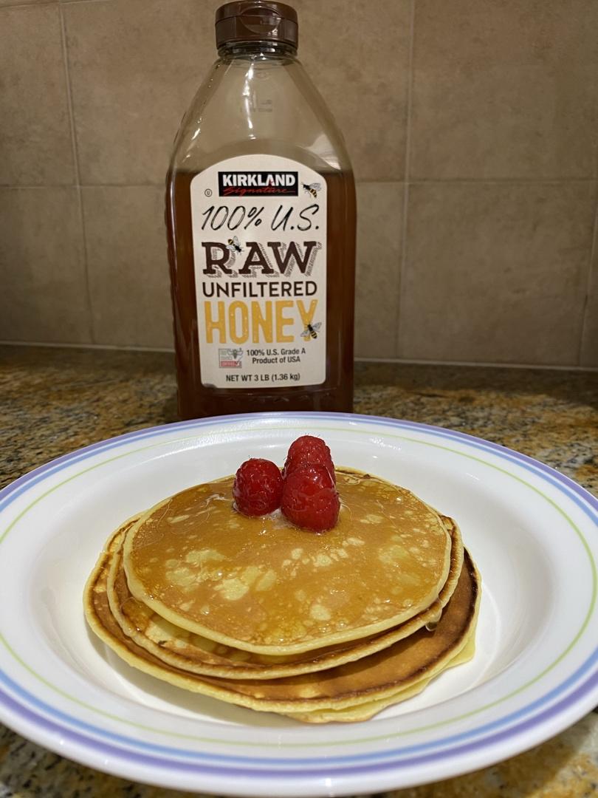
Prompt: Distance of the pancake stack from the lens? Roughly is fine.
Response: around 34 cm

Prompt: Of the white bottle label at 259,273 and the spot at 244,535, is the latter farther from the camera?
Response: no

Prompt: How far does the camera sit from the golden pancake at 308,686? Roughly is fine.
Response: around 32 cm

